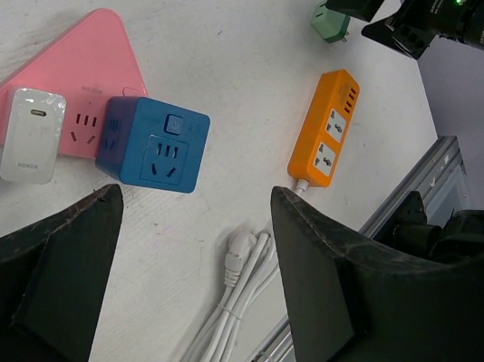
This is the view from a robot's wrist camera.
Q: Toward the white charger at <28, 156>: must the green plug at <330, 23> shift left or right in the frame?
A) right B) left
A: B) left
Q: Out of the blue cube socket at <153, 139> and the pink triangular socket block at <89, 67>, which is closer to where the gripper's fingertips are?
A) the pink triangular socket block B) the blue cube socket
A: B) the blue cube socket
Q: gripper goes 0.032 meters forward, fingertips past the white charger at <28, 156>?
A) No B) Yes
A: A) No
Q: Would getting the blue cube socket at <153, 139> to the green plug at <330, 23> involve moving it closer to the camera or farther from the camera?
A) farther B) closer
A: A) farther
